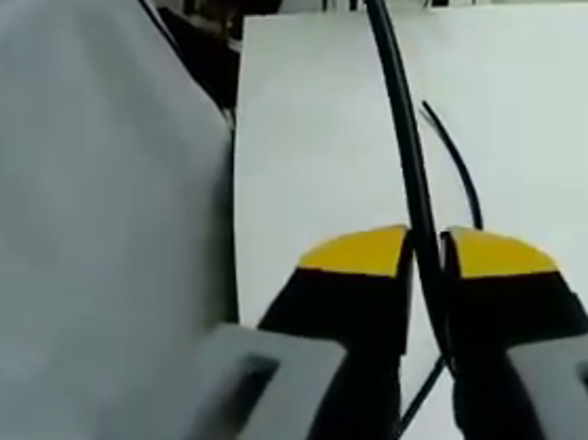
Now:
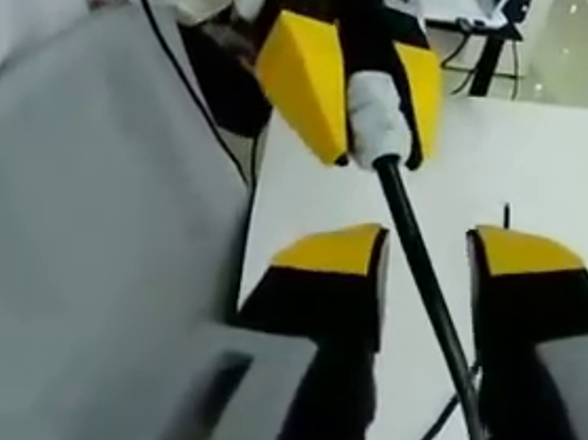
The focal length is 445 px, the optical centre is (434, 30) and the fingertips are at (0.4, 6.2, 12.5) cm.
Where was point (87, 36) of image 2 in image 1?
out of view
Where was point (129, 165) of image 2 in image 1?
[109, 99]
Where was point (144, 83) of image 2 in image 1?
[115, 22]
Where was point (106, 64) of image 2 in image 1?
[77, 4]
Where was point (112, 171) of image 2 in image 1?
[93, 105]
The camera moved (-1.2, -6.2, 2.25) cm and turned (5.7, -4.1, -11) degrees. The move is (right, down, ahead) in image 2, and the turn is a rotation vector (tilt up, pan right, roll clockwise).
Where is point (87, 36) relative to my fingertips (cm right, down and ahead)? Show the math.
In image 1: out of view, so can't triangulate
Estimated depth ≈ 22.4 cm
Right of the camera ≈ -22.5 cm
Down from the camera ≈ 0.4 cm
Offset = (right, down, depth) − fingertips = (-22.5, 0.4, 22.4) − (0.4, 6.2, 12.5) = (-22.9, -5.8, 9.9) cm
Would closing now pinch that exact spot? no
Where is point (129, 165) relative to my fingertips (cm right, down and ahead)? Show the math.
In image 1: (109, 99)
Lens distortion: too large to triangulate
Estimated depth ≈ 24.5 cm
Right of the camera ≈ -21.1 cm
Down from the camera ≈ 9.3 cm
Offset = (right, down, depth) − fingertips = (-21.1, 9.3, 24.5) − (0.4, 6.2, 12.5) = (-21.5, 3.1, 12.0) cm
Would closing now pinch that exact spot? no
